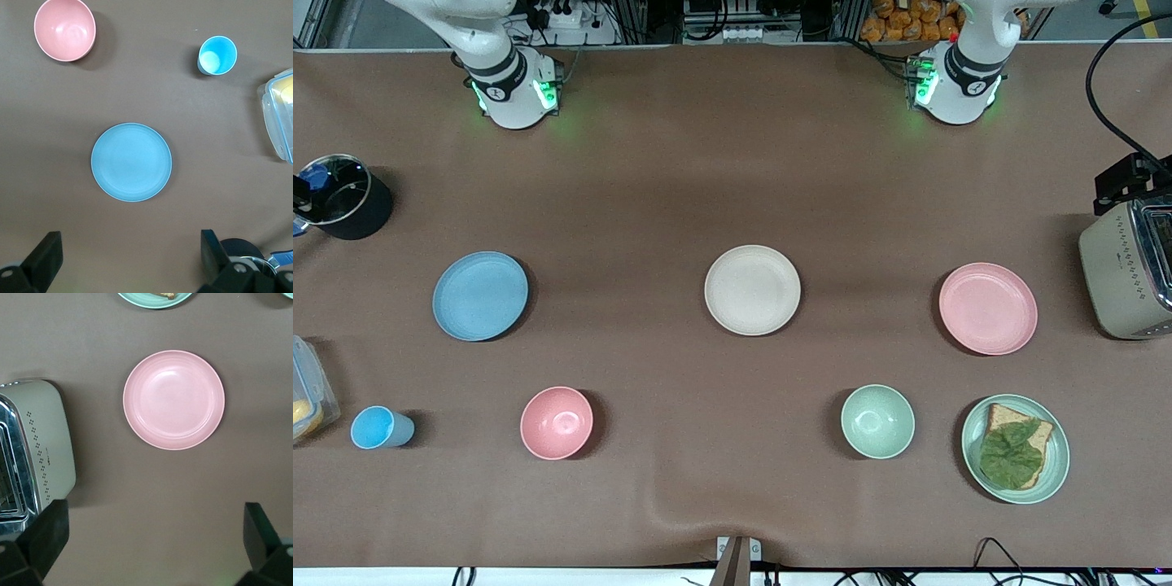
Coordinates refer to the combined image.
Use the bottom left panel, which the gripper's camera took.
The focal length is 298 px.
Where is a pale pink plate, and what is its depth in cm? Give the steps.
Pixel: (173, 400)
Opposite edges: (123, 400), (225, 400)
Apparent size = 225 - 123 = 102 px
True size ≈ 20.2 cm
Distance = focal length · true size / apparent size = 298 · 20.2 / 102 = 59.0 cm
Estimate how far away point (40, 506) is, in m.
0.478
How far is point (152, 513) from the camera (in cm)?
65.0
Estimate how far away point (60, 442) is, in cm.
56.1
